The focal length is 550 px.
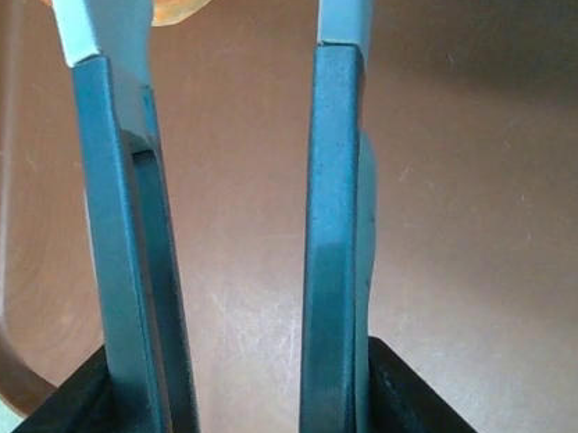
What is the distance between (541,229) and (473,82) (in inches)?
1.51

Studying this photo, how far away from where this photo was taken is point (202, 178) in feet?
0.54

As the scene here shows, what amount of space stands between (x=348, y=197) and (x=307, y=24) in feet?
0.26

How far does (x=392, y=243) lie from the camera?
149mm

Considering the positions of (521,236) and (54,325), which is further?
(54,325)

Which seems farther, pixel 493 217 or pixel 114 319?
pixel 493 217

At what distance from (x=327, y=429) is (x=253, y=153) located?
0.09 m

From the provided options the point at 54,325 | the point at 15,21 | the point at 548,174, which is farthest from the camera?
the point at 54,325

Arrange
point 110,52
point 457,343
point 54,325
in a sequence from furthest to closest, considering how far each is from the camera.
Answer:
point 54,325 → point 457,343 → point 110,52

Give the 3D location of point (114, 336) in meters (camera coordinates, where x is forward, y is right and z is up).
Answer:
(0.077, -0.025, -0.017)

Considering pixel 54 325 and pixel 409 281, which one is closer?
pixel 409 281

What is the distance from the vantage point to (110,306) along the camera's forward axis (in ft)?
0.25

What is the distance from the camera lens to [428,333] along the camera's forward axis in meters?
0.15

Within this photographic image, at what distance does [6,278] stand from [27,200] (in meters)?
0.04

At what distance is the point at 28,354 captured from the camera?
0.22 metres

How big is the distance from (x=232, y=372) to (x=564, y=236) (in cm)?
10.7

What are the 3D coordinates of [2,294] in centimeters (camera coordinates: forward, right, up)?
(21.5, -11.8, -3.2)

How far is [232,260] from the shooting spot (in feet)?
0.56

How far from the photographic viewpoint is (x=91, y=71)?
7.2cm

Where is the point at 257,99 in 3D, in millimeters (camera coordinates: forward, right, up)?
(151, -9, 33)

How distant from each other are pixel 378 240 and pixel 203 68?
0.07 m

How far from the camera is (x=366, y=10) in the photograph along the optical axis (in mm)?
82

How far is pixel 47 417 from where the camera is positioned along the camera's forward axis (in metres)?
0.07
